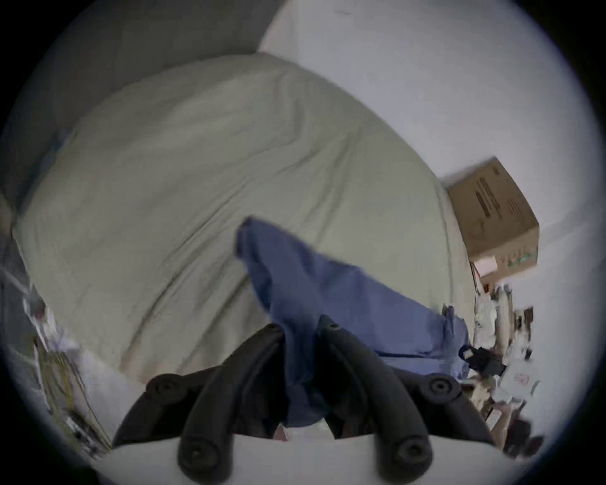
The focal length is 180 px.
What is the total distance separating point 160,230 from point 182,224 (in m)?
0.024

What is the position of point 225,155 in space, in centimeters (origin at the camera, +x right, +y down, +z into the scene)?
(-10.7, -12.1, 21.3)

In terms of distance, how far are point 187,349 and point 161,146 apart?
248 mm

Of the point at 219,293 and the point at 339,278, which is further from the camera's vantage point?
the point at 339,278

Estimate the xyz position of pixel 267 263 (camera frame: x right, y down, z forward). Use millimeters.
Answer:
(-36, 20, 174)

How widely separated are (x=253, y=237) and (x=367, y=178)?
303mm

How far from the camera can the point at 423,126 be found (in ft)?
2.392

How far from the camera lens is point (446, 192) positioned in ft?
3.061

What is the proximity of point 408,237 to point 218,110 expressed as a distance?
0.464 metres

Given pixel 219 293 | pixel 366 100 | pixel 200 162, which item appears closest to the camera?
pixel 219 293

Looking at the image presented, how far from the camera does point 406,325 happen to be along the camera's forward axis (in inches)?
9.85

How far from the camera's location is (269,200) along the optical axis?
0.220 meters

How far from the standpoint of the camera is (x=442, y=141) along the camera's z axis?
0.750 m

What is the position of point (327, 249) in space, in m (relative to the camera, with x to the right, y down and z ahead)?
(0.032, 0.008, 0.234)

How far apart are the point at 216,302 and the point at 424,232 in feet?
1.658

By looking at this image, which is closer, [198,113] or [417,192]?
[198,113]

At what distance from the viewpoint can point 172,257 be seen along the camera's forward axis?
0.142 meters

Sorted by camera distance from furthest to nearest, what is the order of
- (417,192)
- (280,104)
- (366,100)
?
(366,100)
(417,192)
(280,104)

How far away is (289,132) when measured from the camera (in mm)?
299

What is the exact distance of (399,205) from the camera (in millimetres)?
401

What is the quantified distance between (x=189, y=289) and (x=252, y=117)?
30.3 centimetres

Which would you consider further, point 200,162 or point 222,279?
point 200,162

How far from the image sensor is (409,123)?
2.461 ft
